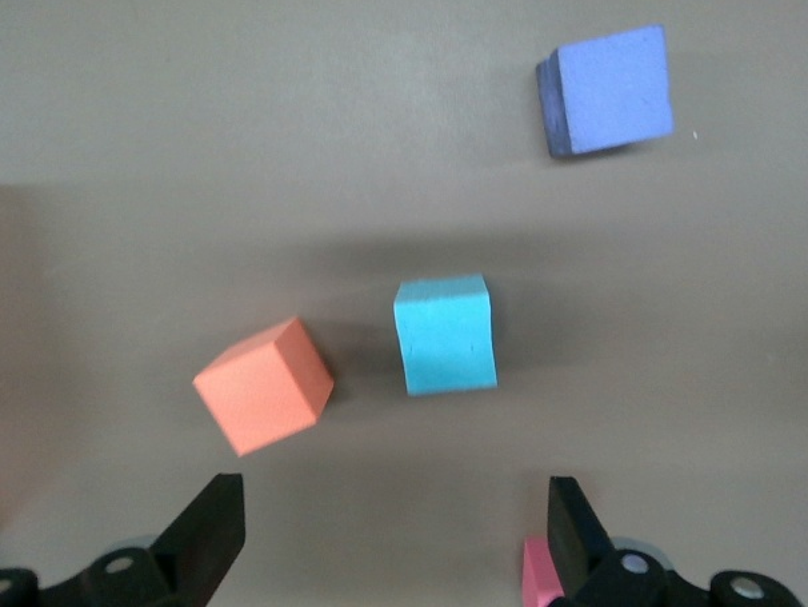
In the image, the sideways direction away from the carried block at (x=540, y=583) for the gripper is left.
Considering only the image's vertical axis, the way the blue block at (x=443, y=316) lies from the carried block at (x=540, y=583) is up.
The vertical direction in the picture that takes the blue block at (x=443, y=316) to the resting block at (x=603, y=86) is up.
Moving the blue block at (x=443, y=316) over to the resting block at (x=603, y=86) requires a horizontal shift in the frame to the right.
